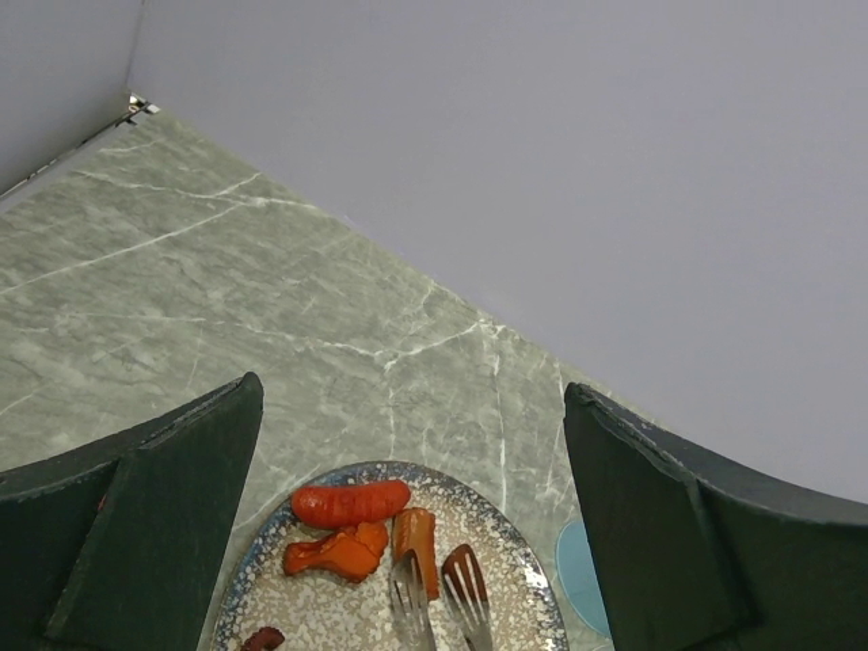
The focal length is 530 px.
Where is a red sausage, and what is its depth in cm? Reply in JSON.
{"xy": [323, 507], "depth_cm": 35.5}
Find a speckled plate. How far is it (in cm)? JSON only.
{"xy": [320, 610], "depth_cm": 34.3}
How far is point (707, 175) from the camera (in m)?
0.51
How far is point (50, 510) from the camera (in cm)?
6.8
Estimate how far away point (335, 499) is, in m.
0.36
